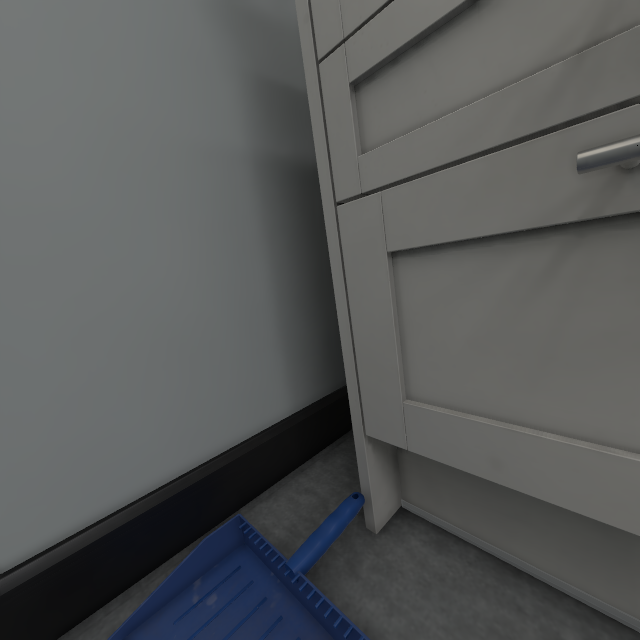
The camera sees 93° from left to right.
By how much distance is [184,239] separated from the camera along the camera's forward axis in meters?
0.445

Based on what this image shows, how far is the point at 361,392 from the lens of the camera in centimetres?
38.0

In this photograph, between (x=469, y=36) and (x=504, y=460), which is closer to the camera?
(x=469, y=36)

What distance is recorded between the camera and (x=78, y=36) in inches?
14.07

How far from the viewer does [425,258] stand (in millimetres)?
291

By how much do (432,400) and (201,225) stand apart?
0.401 m

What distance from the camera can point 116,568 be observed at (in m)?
0.384

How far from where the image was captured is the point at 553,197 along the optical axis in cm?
20.9

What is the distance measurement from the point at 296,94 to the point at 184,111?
243 mm

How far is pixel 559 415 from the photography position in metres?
0.241

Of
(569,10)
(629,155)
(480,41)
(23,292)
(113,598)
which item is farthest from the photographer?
(113,598)

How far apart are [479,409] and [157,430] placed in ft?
1.340

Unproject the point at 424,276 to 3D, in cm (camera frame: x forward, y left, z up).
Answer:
(29.6, -10.2, 4.2)

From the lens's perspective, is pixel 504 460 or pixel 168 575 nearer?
pixel 504 460

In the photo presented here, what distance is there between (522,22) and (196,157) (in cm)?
40.8

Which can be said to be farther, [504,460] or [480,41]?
[504,460]

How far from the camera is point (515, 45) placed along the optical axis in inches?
8.34

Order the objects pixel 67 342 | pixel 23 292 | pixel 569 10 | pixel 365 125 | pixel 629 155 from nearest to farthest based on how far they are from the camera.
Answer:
pixel 629 155 → pixel 569 10 → pixel 365 125 → pixel 23 292 → pixel 67 342

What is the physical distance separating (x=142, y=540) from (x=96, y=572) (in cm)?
5.2

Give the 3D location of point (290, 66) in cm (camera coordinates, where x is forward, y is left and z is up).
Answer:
(57.0, 5.5, 47.5)

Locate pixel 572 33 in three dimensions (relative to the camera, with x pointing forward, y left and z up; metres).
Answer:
(0.191, -0.159, 0.180)

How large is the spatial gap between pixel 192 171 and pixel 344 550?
0.572 m

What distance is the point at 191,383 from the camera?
457mm
